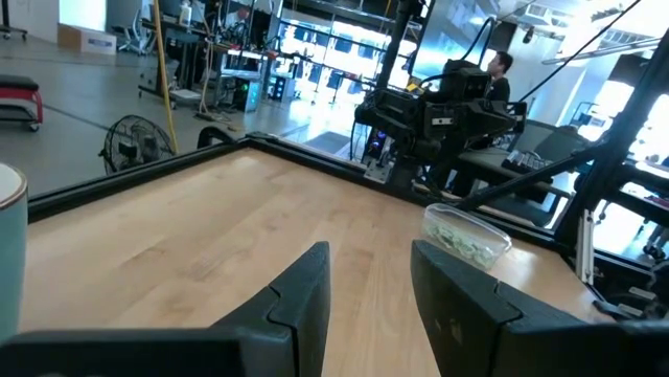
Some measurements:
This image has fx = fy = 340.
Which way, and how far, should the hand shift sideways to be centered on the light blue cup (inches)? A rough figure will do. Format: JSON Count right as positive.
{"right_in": -8}
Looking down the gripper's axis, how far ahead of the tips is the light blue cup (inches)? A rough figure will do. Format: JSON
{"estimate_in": 4}
